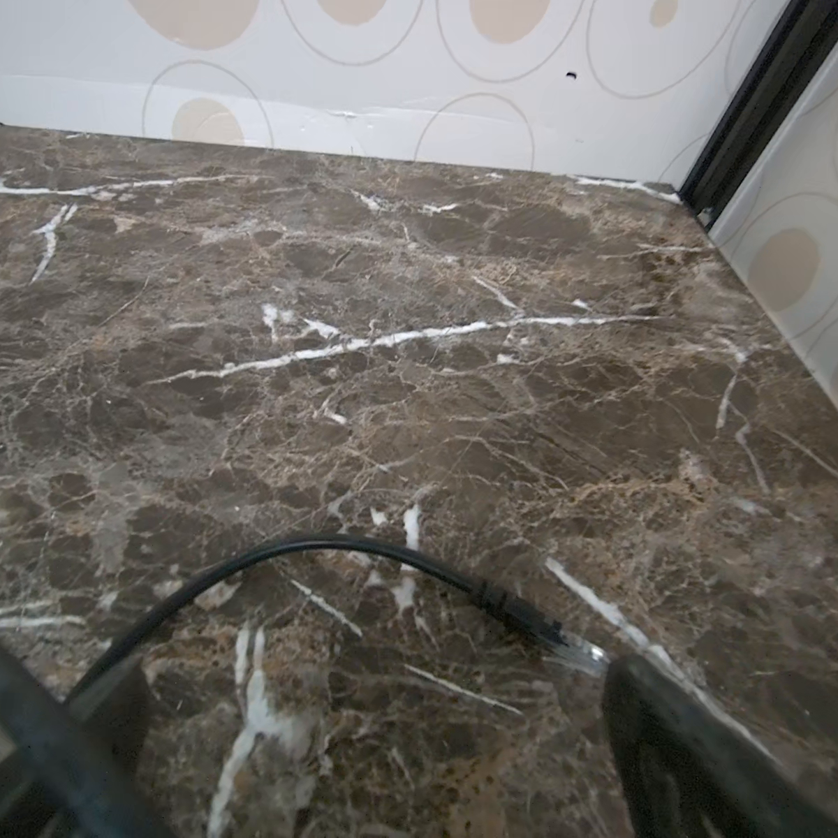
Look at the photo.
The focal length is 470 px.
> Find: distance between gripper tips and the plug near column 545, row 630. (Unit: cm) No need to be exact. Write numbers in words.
Nine centimetres.
